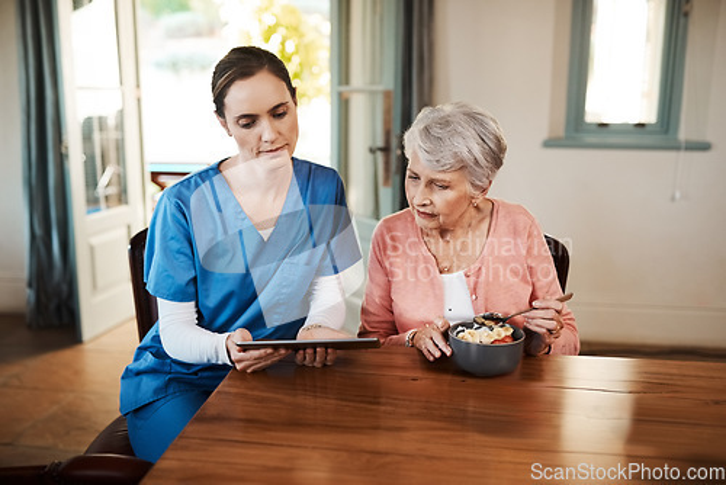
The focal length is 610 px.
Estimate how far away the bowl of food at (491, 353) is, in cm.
111.0
